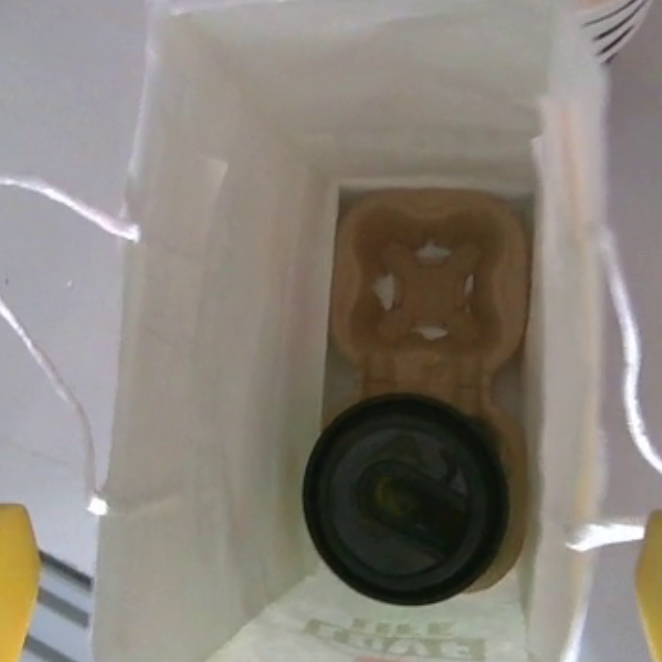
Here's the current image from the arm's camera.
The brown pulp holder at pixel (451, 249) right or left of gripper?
right
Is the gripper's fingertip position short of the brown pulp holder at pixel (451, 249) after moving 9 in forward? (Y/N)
Y
